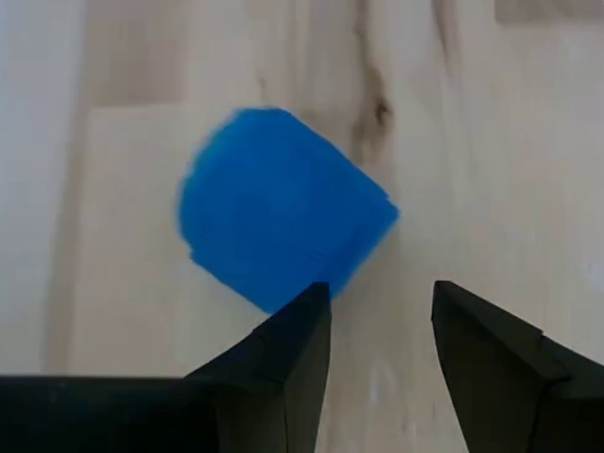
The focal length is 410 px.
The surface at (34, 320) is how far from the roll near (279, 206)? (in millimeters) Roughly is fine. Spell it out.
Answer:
One hundred twenty-two millimetres
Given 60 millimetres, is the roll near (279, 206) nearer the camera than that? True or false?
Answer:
False
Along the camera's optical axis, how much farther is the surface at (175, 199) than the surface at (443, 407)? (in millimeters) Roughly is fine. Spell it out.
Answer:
Twenty-nine millimetres
